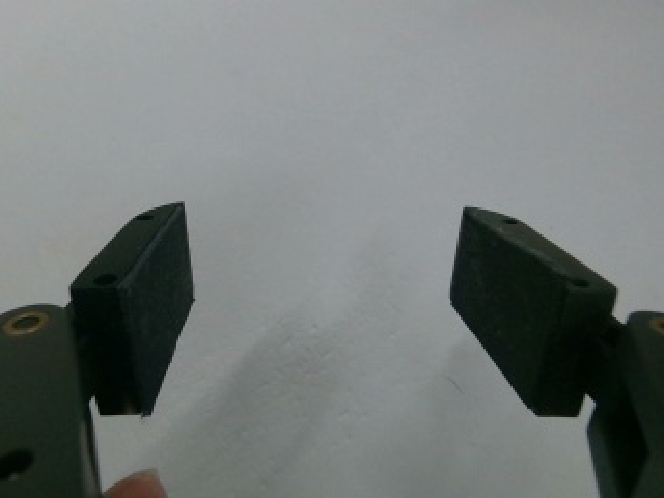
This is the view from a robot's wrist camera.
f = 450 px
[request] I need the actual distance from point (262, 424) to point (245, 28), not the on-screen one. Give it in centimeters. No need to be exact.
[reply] approximately 20cm
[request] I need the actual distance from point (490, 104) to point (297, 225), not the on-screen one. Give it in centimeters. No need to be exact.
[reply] approximately 10cm
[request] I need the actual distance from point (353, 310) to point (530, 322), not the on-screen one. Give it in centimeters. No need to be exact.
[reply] approximately 7cm
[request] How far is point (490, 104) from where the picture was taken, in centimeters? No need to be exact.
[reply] approximately 20cm
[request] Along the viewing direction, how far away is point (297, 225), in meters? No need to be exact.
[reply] approximately 0.16m
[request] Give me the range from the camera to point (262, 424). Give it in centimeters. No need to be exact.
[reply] approximately 13cm
